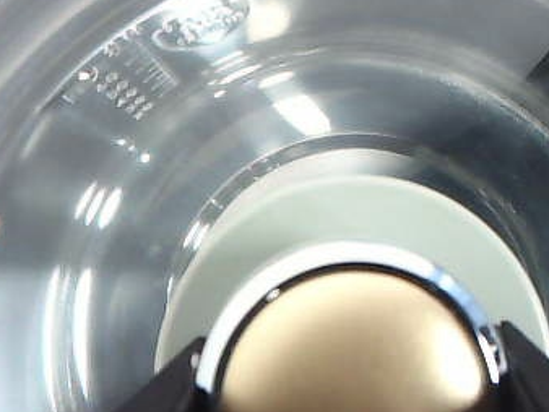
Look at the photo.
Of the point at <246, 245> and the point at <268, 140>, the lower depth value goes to the point at <246, 245>.
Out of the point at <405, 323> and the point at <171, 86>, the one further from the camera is the point at <171, 86>.
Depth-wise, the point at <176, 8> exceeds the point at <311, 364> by 96 millimeters.
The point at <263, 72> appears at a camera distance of 228 millimeters.
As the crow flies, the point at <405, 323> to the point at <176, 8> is 128 millimeters.
